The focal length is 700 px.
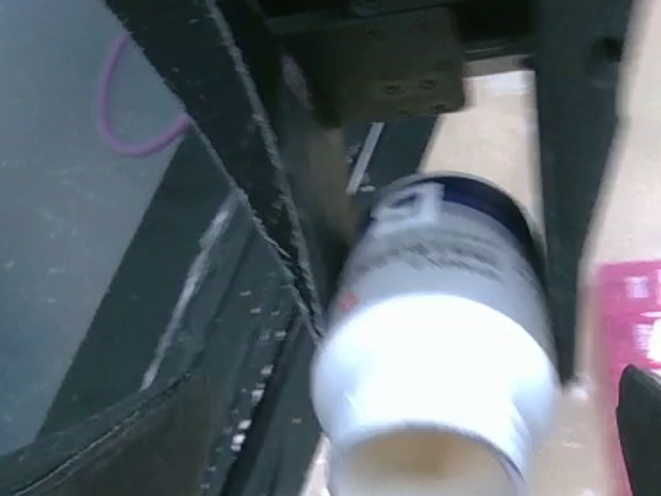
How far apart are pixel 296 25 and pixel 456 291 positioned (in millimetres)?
72

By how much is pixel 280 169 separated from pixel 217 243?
27.1 cm

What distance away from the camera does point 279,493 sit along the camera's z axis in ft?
1.21

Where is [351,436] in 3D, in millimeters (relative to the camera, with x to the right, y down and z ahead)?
(4, 33, 120)

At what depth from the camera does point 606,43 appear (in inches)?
5.07

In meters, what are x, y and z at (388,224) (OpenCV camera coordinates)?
(0.014, -0.006, 0.166)

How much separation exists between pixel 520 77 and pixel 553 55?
1.012 feet

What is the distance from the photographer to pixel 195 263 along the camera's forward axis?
0.42m

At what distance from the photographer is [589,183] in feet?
0.47

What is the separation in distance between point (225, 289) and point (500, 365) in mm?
296

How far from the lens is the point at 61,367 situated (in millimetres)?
411

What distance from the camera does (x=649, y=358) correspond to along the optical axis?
32.4 centimetres

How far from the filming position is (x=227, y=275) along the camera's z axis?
412 mm

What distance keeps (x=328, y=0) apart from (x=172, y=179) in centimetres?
29.9

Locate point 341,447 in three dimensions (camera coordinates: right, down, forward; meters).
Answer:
(0.002, 0.035, 0.121)

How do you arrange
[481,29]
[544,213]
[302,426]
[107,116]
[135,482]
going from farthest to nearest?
[107,116]
[302,426]
[481,29]
[544,213]
[135,482]

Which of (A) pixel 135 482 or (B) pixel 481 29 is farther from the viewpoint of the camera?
(B) pixel 481 29

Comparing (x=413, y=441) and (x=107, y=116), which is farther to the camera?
(x=107, y=116)

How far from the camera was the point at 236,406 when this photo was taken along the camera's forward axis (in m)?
0.38

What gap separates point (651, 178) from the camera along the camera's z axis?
0.38 metres

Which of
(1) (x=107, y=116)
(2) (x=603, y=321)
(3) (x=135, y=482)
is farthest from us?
(1) (x=107, y=116)

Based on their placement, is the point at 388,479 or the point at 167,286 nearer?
the point at 388,479

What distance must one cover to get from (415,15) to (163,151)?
1.046ft
